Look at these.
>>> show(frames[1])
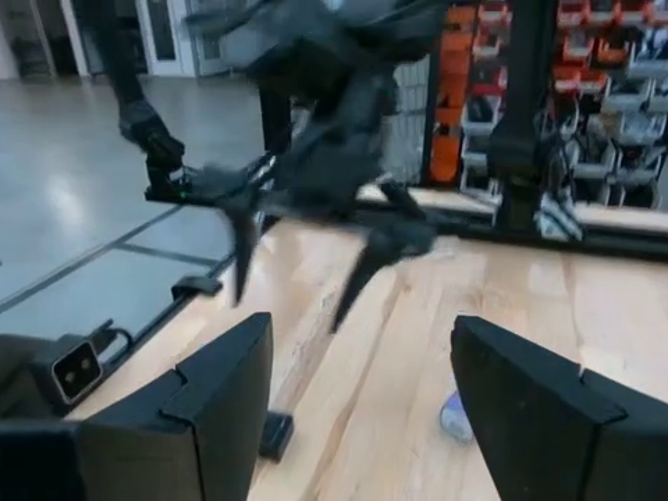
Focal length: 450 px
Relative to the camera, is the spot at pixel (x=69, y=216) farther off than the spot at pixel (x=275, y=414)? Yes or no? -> yes
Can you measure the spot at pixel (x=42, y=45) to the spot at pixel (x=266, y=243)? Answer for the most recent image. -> 646.3 cm
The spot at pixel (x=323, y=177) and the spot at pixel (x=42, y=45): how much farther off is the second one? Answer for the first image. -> 513.7 cm
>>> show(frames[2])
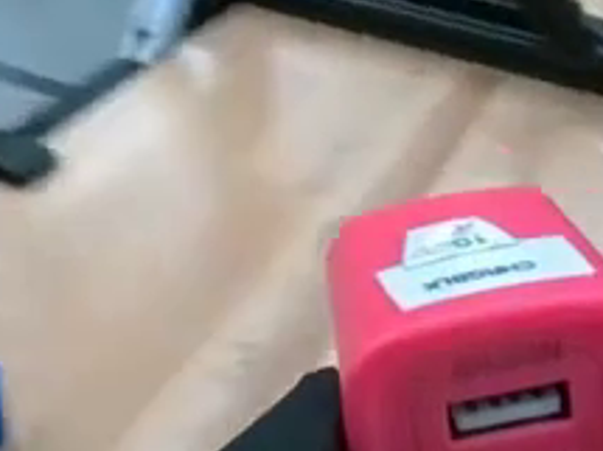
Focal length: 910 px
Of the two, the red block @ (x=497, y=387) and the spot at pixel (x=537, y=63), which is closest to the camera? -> the red block @ (x=497, y=387)
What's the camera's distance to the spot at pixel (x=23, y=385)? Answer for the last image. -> 32.6 cm
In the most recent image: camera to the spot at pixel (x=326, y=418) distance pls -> 9.0 cm
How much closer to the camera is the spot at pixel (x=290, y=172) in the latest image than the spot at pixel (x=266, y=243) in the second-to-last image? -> 21.3 cm
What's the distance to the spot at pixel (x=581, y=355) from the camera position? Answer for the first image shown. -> 43.6 cm
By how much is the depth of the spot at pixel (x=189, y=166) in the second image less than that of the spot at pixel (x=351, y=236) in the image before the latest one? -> 22.4 cm
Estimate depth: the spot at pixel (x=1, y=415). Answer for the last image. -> 30.1 cm
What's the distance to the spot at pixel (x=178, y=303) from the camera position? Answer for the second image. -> 36.4 cm
